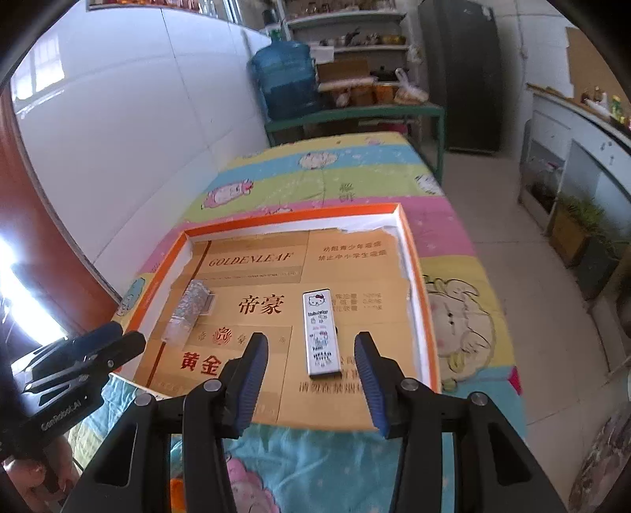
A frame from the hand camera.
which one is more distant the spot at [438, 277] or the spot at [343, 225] the spot at [343, 225]
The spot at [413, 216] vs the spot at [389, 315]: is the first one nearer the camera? nope
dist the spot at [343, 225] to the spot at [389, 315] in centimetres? 13 cm
